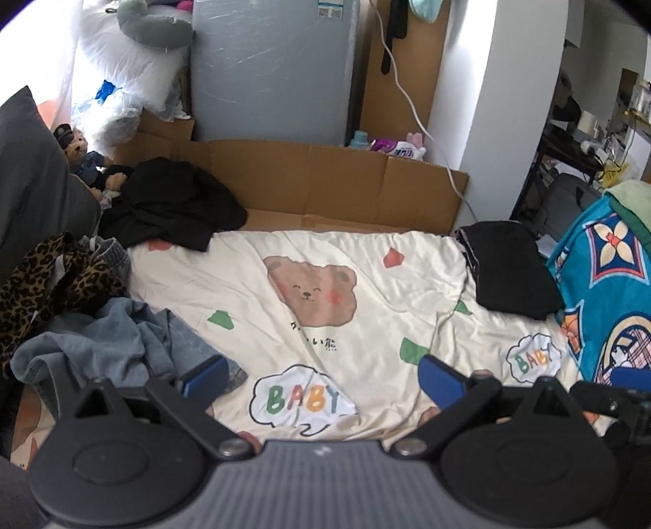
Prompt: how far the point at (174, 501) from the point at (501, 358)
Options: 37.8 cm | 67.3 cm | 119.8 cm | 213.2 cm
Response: 67.3 cm

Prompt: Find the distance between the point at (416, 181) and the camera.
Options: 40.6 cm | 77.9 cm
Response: 77.9 cm

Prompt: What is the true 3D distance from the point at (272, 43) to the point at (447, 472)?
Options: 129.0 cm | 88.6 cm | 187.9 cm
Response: 88.6 cm

